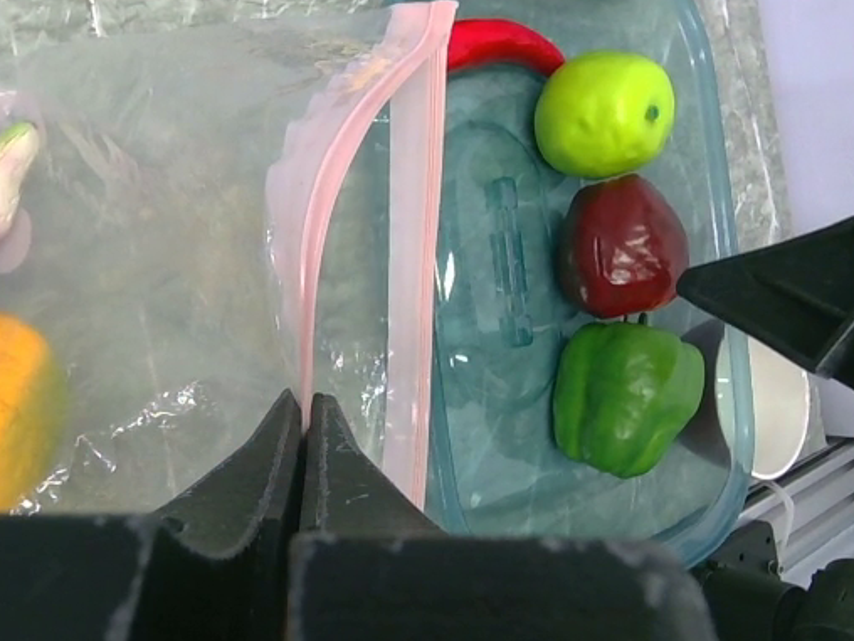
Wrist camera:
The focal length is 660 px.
how far apart the lime-green round fruit @ [604, 110] and the red chili @ [481, 42]
Answer in a sentence. -> It's about 8.1 centimeters.
In the real world, how wide is the lime-green round fruit? Tell me briefly. -> Best guess: 8.0 centimeters.
what is distance of the lime-green round fruit to the camera
Tell me briefly. -> About 37.4 centimeters from the camera.
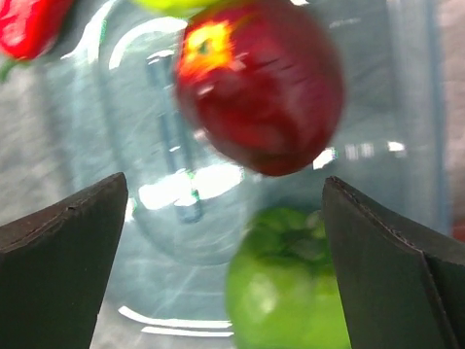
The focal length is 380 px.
In the real world, how wide is the red apple @ [259, 74]? Tell me briefly. -> Best guess: 7.1 centimeters.
what is distance of the red apple @ [259, 74] to the camera
Tell me briefly. -> About 13.9 centimeters from the camera.
